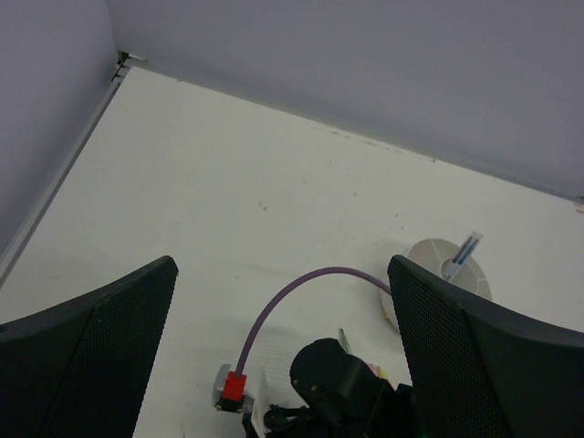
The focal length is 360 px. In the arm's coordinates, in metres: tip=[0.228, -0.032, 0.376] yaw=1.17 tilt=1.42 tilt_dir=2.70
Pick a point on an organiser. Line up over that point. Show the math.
Organiser: at (428, 252)
Going straight down, the gripper lands at: (222, 377)
Gap right in the image ~ 0.295 m
Gap up in the image ~ 0.194 m
Image right, in the arm's axes = (cos(yaw), sin(yaw)) = (cos(1.17), sin(1.17)) = (0.390, 0.921)
Image up, in the arm's axes = (-sin(yaw), cos(yaw)) = (-0.921, 0.390)
Move = gap right * image right + gap up * image up = 0.295 * (0.390, 0.921) + 0.194 * (-0.921, 0.390) = (-0.064, 0.347) m
Goal = tip + move = (0.228, -0.032) + (-0.064, 0.347) = (0.164, 0.315) m
Distance to move = sqrt((-0.064)**2 + 0.347**2) = 0.353 m
Lined up before the move (within 0.02 m)? 0.353 >= 0.02, so no
